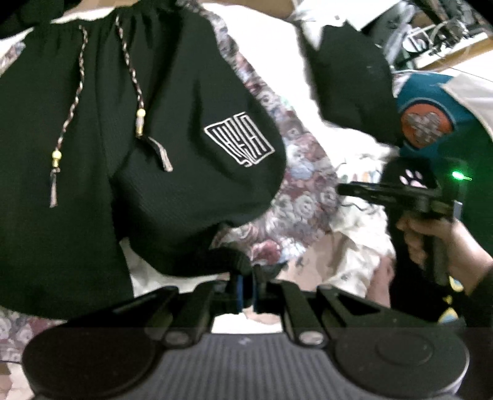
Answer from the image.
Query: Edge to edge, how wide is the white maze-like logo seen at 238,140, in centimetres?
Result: 7.5 centimetres
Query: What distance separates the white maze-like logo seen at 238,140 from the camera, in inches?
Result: 11.3 inches
